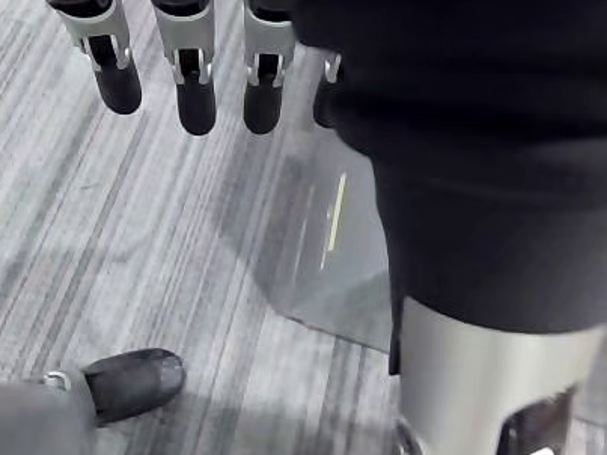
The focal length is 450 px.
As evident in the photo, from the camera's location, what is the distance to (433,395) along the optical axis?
9.3cm

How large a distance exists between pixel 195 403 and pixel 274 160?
1.034ft

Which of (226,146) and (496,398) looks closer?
(496,398)

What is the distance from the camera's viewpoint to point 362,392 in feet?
1.883

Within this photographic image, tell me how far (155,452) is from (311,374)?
0.190 metres

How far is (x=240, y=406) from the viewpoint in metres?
0.536

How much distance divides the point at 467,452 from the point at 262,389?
47.5cm

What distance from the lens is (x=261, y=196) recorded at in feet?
1.969

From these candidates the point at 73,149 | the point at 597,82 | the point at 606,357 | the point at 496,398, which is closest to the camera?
the point at 597,82

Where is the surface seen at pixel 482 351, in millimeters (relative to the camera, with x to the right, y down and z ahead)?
(28, 20, 76)

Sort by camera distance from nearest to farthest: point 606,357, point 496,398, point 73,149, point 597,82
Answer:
point 597,82 → point 496,398 → point 606,357 → point 73,149

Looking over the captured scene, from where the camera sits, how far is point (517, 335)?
0.070 meters

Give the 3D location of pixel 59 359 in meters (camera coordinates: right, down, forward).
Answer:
(-0.267, 0.143, 0.497)

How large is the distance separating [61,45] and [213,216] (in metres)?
0.314

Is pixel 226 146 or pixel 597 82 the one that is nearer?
pixel 597 82

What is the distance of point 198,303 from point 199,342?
4.5 cm

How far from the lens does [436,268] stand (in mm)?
73

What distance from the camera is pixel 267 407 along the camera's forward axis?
543 mm

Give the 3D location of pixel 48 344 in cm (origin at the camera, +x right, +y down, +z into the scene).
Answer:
(-28.0, 12.7, 49.8)

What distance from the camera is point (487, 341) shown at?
0.242 ft

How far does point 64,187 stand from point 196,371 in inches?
10.74

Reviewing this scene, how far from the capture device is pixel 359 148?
71mm
